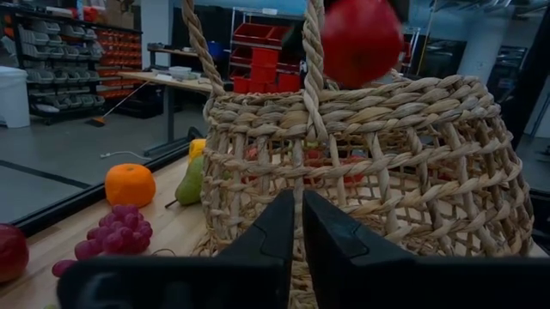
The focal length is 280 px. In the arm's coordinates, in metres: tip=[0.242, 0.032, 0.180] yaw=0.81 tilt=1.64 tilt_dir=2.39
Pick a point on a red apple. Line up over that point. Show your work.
Red apple: pixel (14, 250)
Spot straight below the gripper: below the picture
Offset right in the picture ~ -0.259 m
Offset up in the picture ~ 0.143 m
Picture right, in the arm's axes = (cos(yaw), sin(yaw)) = (cos(0.81), sin(0.81)) = (0.689, 0.724)
Picture up, in the arm's axes = (-sin(yaw), cos(yaw)) = (-0.724, 0.689)
Move = offset right * picture right + offset up * picture up = -0.259 * (0.689, 0.724) + 0.143 * (-0.724, 0.689) = (-0.282, -0.089) m
New position = tip + move = (0.242, 0.032) + (-0.282, -0.089) = (-0.040, -0.057) m
Length of the move = sqrt((-0.282)**2 + (-0.089)**2) = 0.296 m
Lined up already (within 0.02 m)? 0.296 >= 0.02, so no
